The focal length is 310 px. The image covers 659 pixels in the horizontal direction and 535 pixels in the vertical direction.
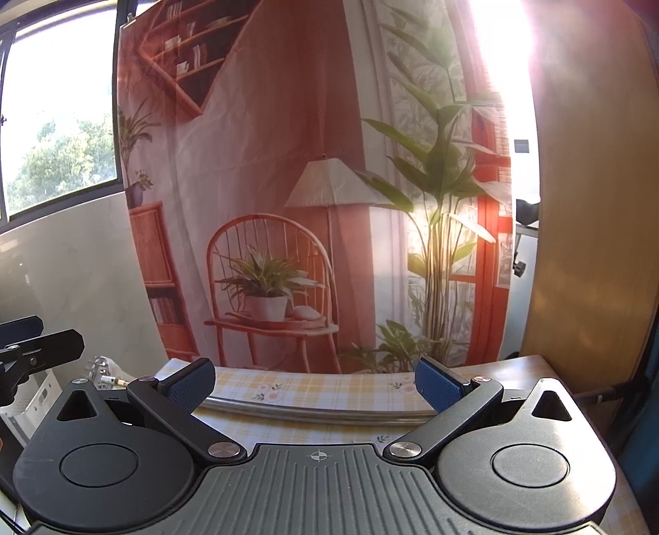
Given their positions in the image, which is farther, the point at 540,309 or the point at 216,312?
the point at 216,312

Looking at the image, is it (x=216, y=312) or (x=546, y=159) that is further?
(x=216, y=312)

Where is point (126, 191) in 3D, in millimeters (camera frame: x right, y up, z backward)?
(-685, 349, -924)

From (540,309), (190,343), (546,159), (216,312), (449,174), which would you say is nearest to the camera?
(546,159)

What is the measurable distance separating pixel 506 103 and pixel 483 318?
1.909 feet

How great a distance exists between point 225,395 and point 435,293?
583 millimetres

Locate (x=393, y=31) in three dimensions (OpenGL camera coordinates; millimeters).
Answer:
(196, 645, -557)

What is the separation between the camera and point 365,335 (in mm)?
900

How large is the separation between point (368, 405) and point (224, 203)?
66.7 centimetres

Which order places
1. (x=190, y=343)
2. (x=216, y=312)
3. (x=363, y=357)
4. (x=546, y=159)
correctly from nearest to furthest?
(x=546, y=159)
(x=363, y=357)
(x=216, y=312)
(x=190, y=343)

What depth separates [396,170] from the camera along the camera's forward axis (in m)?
0.702

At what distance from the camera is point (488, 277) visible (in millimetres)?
725

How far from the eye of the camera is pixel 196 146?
2.637 ft

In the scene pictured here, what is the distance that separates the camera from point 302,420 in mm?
499

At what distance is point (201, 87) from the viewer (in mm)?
728

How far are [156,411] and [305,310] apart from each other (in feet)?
2.779

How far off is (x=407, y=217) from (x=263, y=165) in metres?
0.404

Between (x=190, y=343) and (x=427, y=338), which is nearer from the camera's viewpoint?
(x=427, y=338)

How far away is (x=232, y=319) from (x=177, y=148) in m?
0.590

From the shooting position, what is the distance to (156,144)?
83.1 cm

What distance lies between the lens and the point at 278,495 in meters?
0.045

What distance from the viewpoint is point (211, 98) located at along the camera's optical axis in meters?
0.737

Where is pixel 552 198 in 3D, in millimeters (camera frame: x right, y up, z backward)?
(481, 181, -467)
